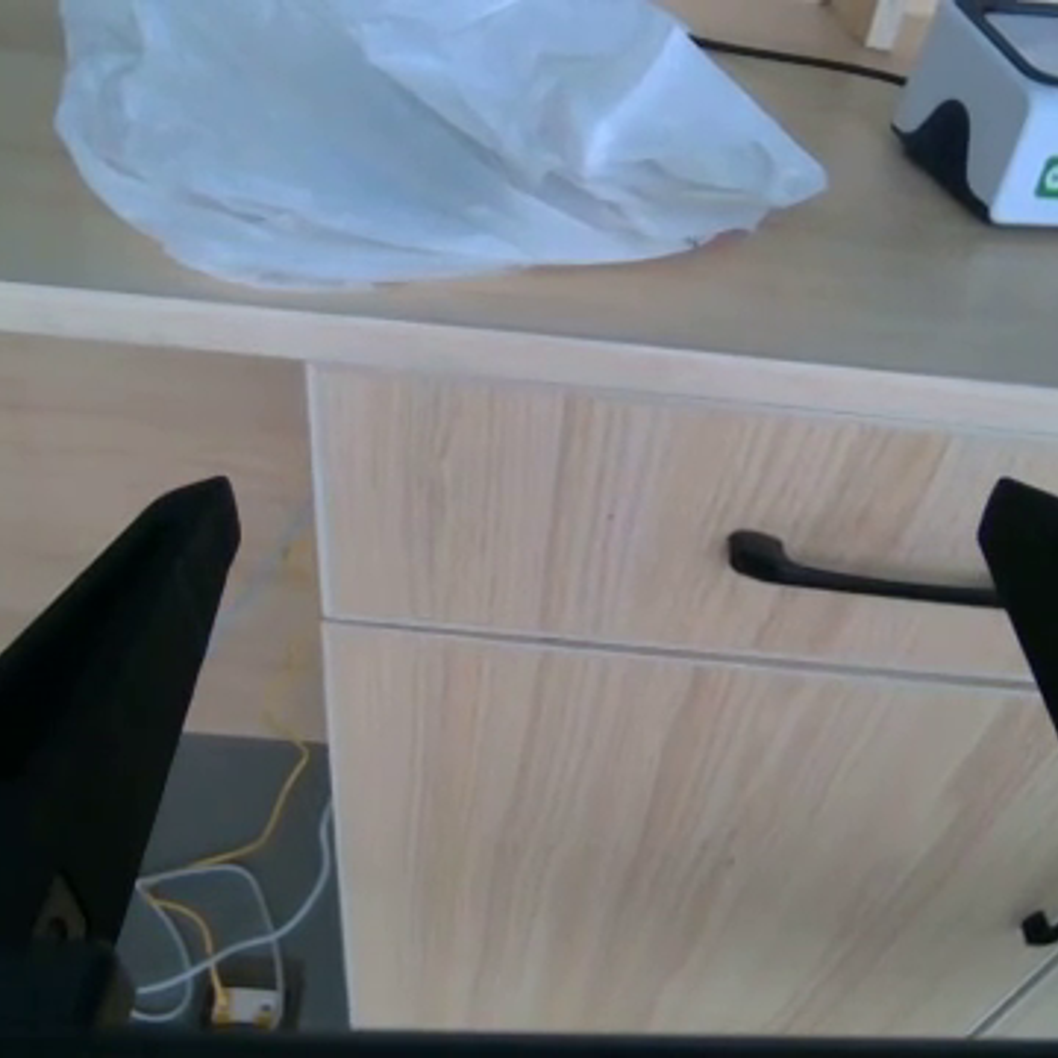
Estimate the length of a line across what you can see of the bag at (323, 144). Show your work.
Real span ≈ 23.1 cm
Edge pixels: (63, 144), (797, 144)
Span in pixels = 797 − 63 = 734 px
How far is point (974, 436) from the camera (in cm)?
32.3
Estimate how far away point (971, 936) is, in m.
0.58
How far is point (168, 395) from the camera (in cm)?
90.6
